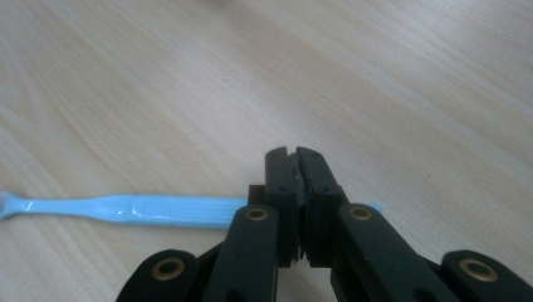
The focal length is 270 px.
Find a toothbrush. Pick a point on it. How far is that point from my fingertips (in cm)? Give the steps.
Where the fingertips would meet: at (287, 166), depth ≈ 11.2 cm
Toothbrush: at (127, 209), depth ≈ 11.9 cm
Forward = object depth - fingertip depth = 11.9 - 11.2 = 0.7 cm
Right of the fingertips ≈ -7.0 cm
Down from the fingertips ≈ 1.9 cm
Distance = √(forward² + right² + down²) = √(0.7² + (-7.0)² + 1.9²) = 7.3 cm
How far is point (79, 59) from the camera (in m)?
0.15
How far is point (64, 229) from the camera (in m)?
0.12
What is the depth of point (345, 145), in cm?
13.1
